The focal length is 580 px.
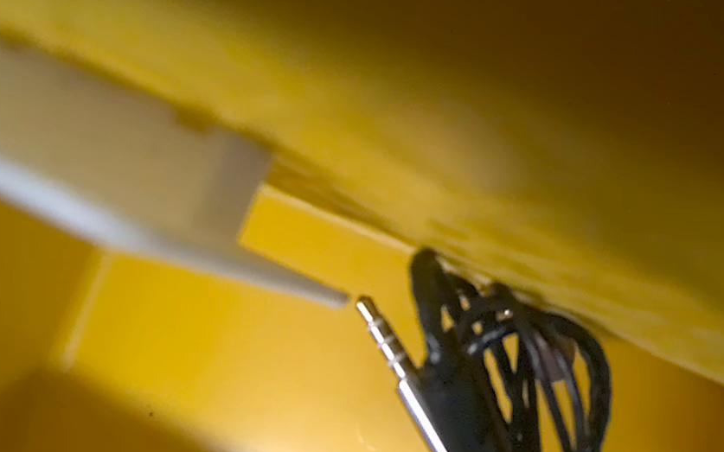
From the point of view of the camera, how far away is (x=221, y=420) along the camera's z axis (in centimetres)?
17.4

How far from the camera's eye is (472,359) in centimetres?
8.2

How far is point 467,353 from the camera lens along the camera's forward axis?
83 millimetres

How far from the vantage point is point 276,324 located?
17.1 centimetres

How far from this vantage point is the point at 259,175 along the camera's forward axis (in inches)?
2.47

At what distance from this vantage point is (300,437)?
0.165 m

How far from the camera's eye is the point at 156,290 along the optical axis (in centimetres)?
18.5

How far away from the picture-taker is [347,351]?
16.3cm
